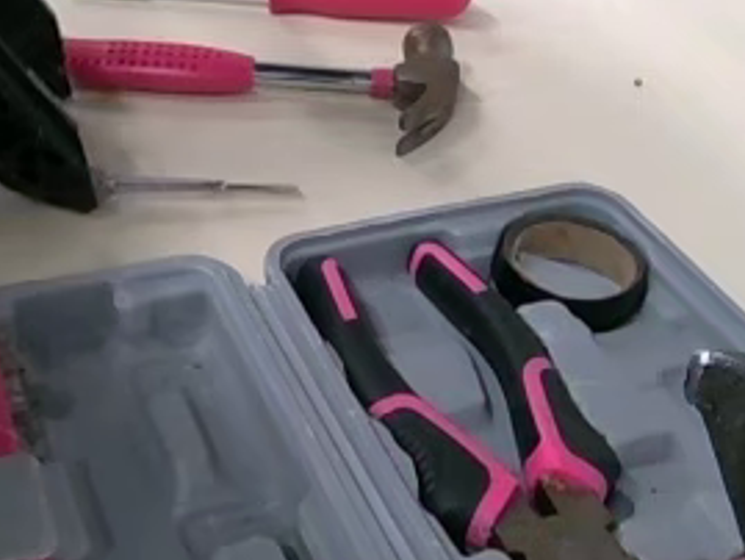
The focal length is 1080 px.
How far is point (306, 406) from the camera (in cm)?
26.3
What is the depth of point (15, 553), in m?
0.23
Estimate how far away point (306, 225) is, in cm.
34.3
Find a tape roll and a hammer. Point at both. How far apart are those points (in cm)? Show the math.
Tape roll: at (569, 239), depth ≈ 31.9 cm
Hammer: at (422, 81), depth ≈ 39.3 cm
Offset across the image ≈ 6.9 cm
Depth offset = 39.3 − 31.9 = 7.4 cm
Total distance = √(offset across the image² + depth offset²) = √(6.9² + 7.4²) = 10.1 cm
